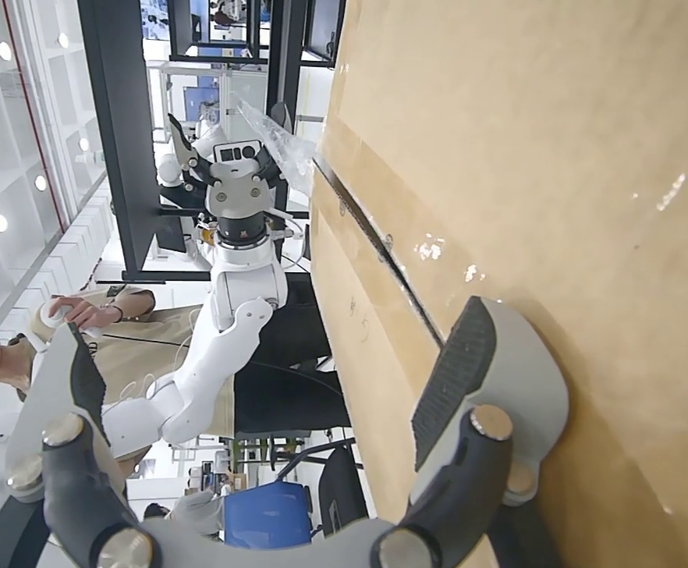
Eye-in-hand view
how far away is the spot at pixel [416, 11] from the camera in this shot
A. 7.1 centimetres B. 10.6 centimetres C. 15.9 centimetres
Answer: C
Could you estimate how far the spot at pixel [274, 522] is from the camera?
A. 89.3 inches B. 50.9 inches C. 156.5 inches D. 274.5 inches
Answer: B
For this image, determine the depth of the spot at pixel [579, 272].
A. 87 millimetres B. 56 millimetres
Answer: A
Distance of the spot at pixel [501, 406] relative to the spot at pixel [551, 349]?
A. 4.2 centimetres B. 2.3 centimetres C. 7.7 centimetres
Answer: B
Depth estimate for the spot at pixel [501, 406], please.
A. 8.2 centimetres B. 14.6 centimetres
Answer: A
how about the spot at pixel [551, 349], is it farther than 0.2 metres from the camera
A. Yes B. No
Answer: B
